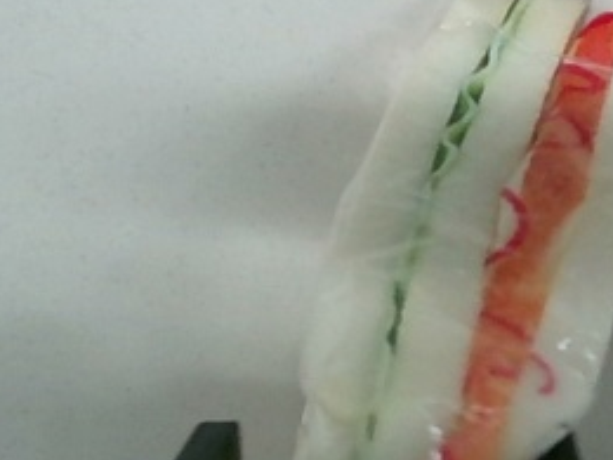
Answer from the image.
Quick one: depth of the white triangle sandwich at 460,373? Write none for anything that's not in the picture.
13.7 centimeters
I need the actual distance from point 298,71 to point 437,147, not the on-screen one.
6.3 centimeters
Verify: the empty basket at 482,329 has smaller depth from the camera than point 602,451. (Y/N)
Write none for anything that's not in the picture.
none
Tell me how far into the scene point 147,62 sits, measured from the camera.
20.8 centimeters
